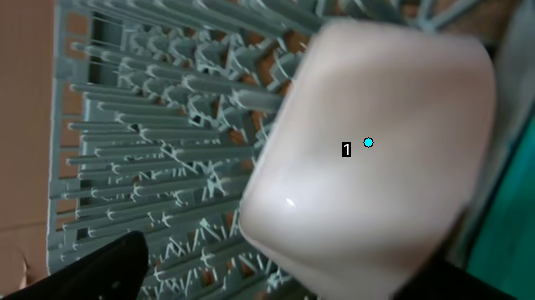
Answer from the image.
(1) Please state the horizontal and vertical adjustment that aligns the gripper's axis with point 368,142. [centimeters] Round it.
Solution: 3cm right, then 4cm up.
